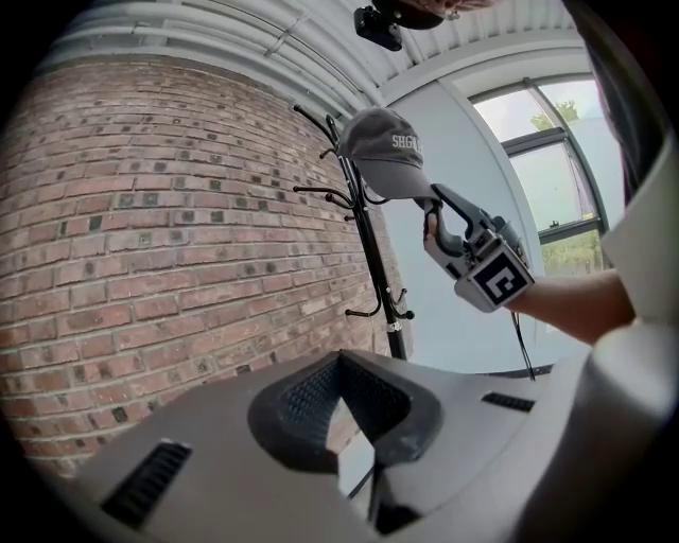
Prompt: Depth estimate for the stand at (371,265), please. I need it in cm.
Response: Roughly 49.2 cm from the viewpoint.

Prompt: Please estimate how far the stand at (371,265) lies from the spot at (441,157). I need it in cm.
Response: My estimate is 133.3 cm.

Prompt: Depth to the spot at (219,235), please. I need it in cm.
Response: Approximately 41.9 cm.

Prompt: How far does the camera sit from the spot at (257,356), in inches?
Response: 16.9 in from the camera.

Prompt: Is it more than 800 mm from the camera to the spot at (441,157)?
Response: yes

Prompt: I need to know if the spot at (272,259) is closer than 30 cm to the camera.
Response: no

